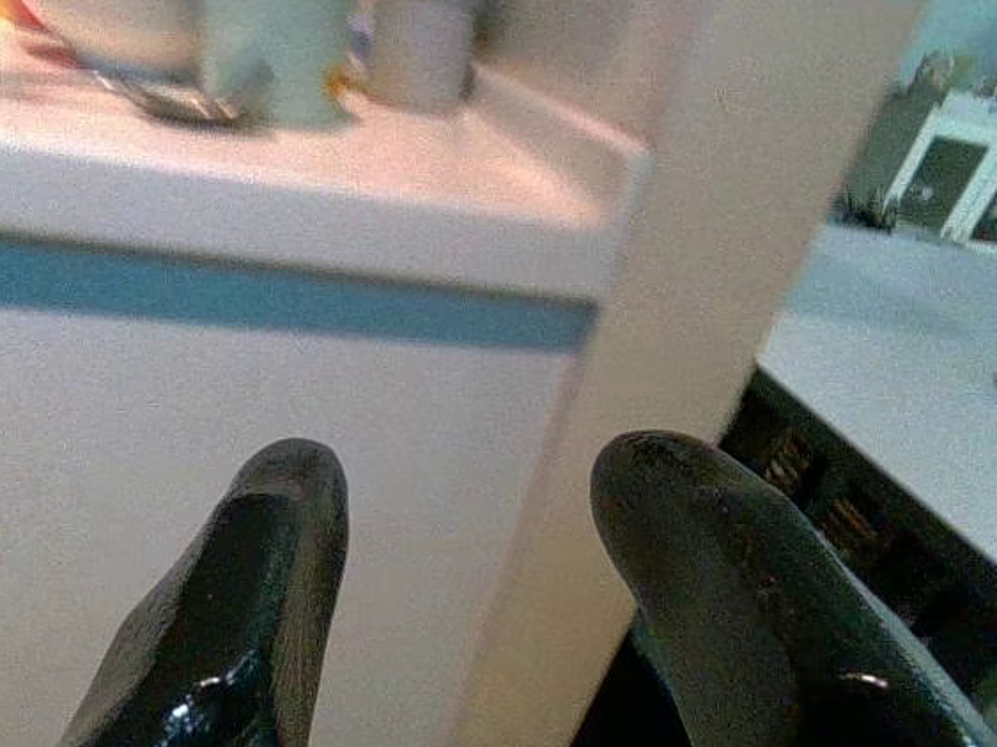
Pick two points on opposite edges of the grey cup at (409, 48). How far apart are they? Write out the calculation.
Real size ≈ 7.9 cm
Opposite edges: (372, 42), (472, 59)
Size in the image = √((472 - 372)² + (59 - 42)²) = 101 px
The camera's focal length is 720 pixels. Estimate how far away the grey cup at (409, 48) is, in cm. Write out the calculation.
Depth = focal length × real size / size in the image = 720 × 7.9 / 101 = 56.3 cm
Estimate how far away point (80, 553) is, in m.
0.40
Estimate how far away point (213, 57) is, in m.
0.38
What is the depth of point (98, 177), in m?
0.28
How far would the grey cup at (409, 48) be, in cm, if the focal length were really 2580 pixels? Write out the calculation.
Depth = focal length × real size / size in the image = 2580 × 7.9 / 101 = 201.8 cm
